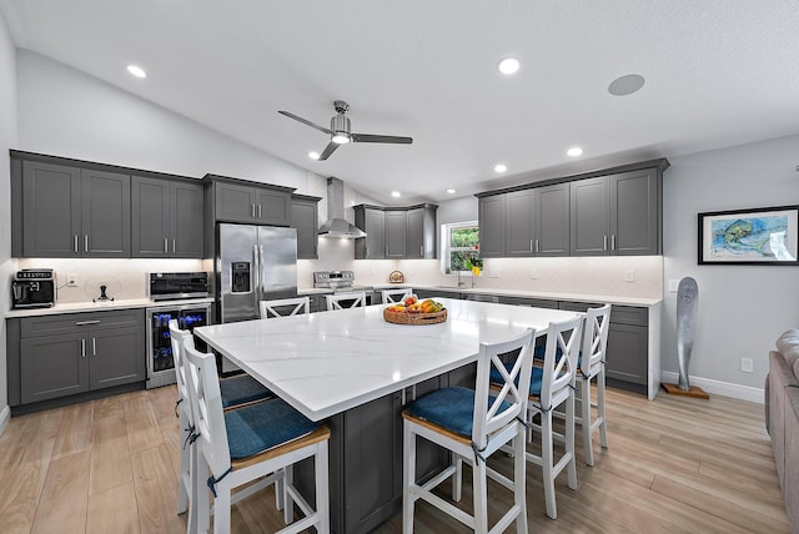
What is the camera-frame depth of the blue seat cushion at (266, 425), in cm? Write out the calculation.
Edge pixels: (229, 448), (320, 424)
Real size across the view ≈ 38.9 cm
Size in pixels = √((320 - 229)² + (448 - 424)²) = 94 px
Focal length ≈ 330 px
Depth = focal length · real size / size in pixels = 330 · 38.9 / 94 = 136.6 cm
